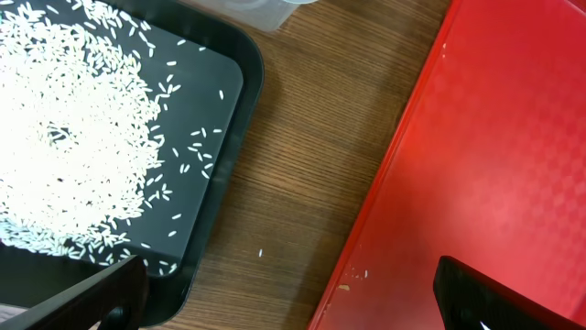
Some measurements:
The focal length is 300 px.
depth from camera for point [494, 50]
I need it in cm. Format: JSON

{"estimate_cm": 23}

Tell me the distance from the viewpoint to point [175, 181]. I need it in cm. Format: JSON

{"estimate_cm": 20}

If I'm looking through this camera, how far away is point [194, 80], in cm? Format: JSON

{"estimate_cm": 19}

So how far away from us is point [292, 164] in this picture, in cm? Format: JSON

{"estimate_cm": 22}

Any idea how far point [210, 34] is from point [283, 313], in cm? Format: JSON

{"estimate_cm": 21}

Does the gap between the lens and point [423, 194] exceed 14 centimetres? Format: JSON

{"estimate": true}

